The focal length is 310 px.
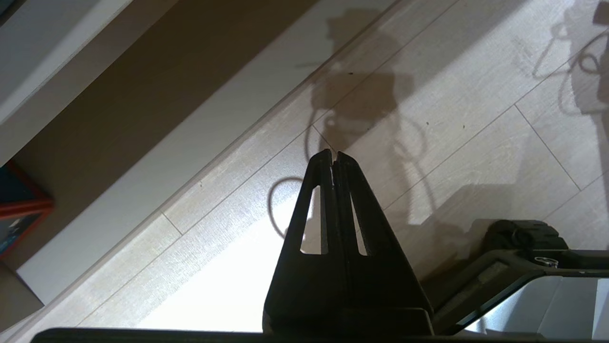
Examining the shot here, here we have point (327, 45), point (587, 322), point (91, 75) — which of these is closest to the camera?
point (91, 75)

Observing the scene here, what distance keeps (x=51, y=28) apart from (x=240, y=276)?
51.4 centimetres

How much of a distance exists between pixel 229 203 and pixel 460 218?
1.349 feet

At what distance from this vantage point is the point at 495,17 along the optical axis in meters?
0.509

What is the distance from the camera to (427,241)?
0.552 metres

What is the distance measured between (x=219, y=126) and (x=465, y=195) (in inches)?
17.04

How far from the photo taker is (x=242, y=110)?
0.459m

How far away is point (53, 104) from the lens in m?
0.123

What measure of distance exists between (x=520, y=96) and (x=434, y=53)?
0.545 feet

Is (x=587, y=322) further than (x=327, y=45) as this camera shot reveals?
No

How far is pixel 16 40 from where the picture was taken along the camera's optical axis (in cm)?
10.9

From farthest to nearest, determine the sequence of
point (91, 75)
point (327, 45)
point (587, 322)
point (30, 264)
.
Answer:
point (30, 264) > point (327, 45) > point (587, 322) > point (91, 75)

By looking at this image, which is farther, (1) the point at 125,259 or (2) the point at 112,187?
(1) the point at 125,259

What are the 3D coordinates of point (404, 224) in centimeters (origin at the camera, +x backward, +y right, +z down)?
(-54.9, 17.7, 8.8)

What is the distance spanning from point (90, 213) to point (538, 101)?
2.500ft

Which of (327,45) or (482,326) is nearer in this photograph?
(482,326)

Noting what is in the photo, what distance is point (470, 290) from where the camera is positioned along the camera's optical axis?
1.112 ft

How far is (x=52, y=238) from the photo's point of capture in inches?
19.15

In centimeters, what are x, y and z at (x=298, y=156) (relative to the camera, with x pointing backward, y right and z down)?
(-54.1, -1.2, -3.2)

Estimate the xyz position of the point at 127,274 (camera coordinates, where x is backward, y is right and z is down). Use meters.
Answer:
(-0.567, -0.329, 0.184)

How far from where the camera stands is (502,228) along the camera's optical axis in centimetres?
51.1

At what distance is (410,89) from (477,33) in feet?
0.469

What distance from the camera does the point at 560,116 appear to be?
524 mm
